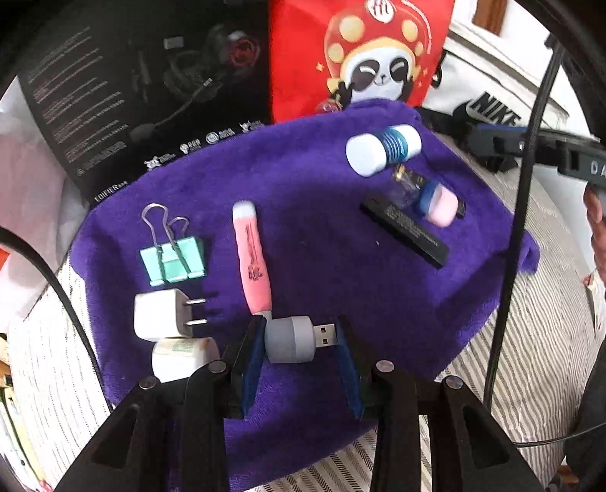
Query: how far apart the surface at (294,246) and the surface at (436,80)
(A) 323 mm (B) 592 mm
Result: (A) 323 mm
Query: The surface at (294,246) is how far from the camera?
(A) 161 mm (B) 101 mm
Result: (A) 161 mm
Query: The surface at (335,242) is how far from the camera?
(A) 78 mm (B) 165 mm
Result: (B) 165 mm
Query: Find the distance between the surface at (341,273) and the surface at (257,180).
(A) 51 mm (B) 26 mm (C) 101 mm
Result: (C) 101 mm
